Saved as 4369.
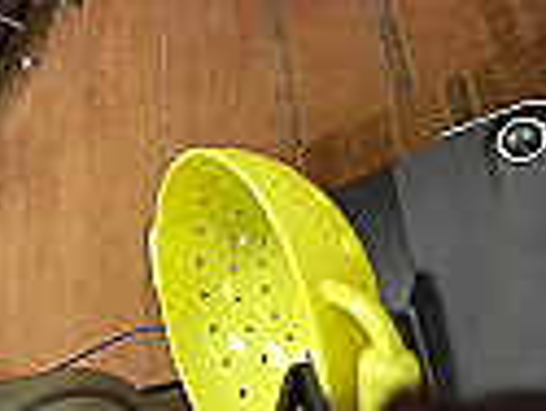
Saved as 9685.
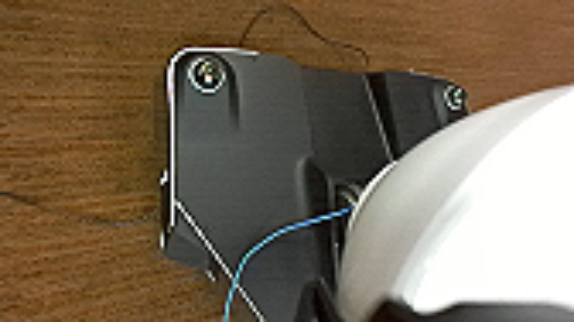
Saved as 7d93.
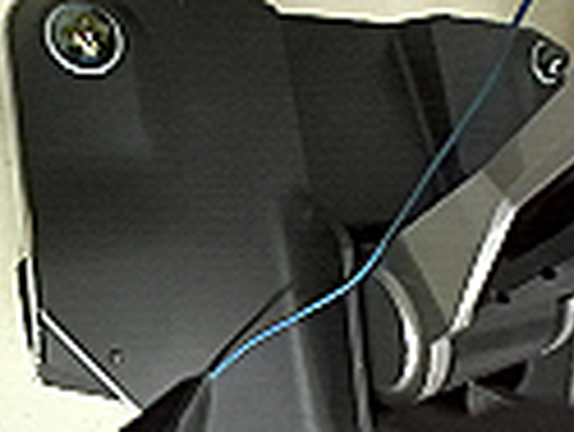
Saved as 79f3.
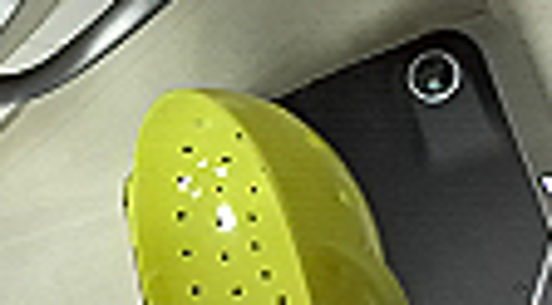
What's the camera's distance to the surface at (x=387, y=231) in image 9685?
Depth: 15.6 cm.
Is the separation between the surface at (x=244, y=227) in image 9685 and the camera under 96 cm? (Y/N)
Y.
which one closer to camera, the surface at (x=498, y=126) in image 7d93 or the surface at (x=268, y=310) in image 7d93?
That would be the surface at (x=268, y=310) in image 7d93.
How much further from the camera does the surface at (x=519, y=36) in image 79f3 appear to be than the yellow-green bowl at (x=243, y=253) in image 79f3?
46.1 cm, approximately.
